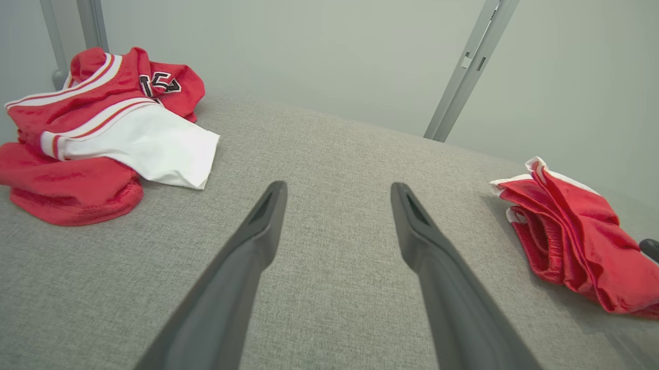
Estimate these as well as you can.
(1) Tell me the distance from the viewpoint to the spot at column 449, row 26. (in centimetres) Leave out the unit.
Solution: 61.6
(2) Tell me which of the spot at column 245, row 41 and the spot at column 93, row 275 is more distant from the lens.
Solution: spot at column 245, row 41
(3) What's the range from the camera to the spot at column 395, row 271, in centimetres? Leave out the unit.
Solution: 21.9
